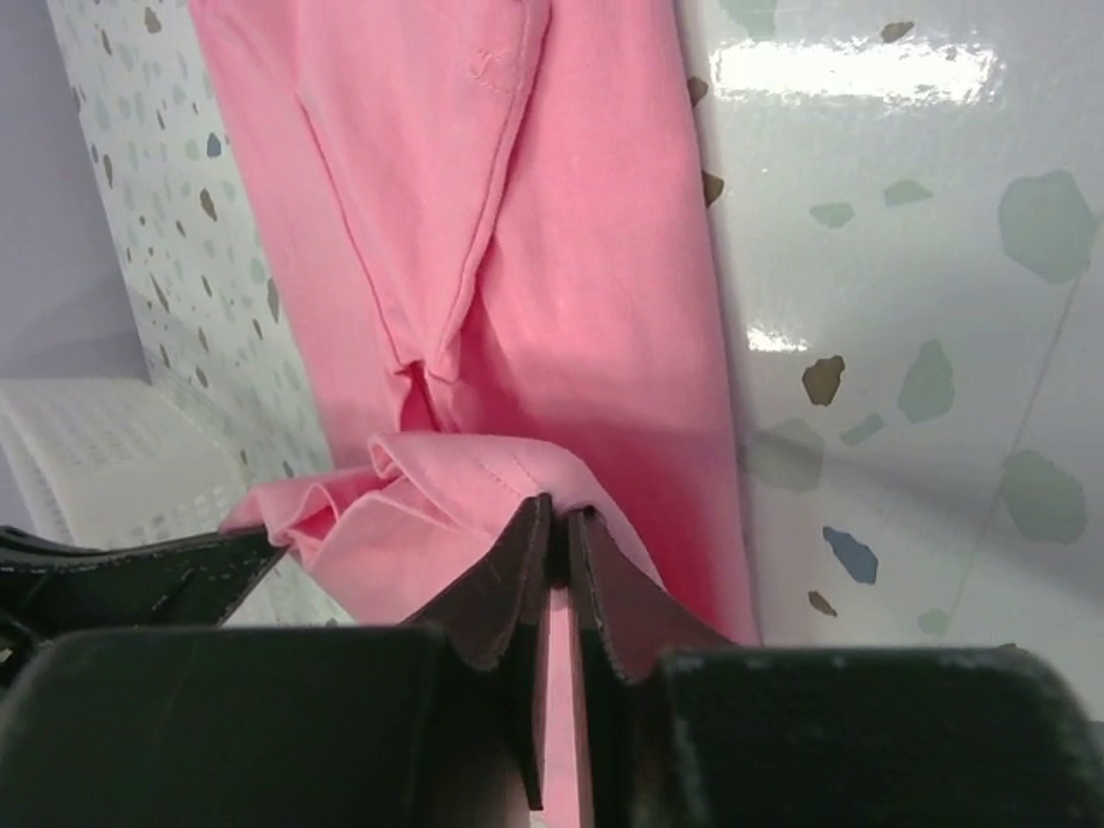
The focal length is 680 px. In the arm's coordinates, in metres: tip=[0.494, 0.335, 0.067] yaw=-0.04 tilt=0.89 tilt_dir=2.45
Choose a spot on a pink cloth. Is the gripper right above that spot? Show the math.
Pink cloth: at (470, 171)
Going straight down, the gripper lands at: (682, 445)
Gap right in the image: about -0.072 m
Gap up in the image: about 0.066 m
Image right, in the arm's axes = (cos(yaw), sin(yaw)) = (cos(-0.04), sin(-0.04)) = (0.999, -0.040)
Image up, in the arm's axes = (-sin(yaw), cos(yaw)) = (0.040, 0.999)
Move = gap right * image right + gap up * image up = -0.072 * (0.999, -0.040) + 0.066 * (0.040, 0.999) = (-0.069, 0.069) m
Target = tip + move = (0.494, 0.335) + (-0.069, 0.069) = (0.425, 0.404) m
Distance to move = sqrt((-0.069)^2 + 0.069^2) = 0.098 m
Lined up (within 0.02 m)? 0.098 >= 0.02, so no
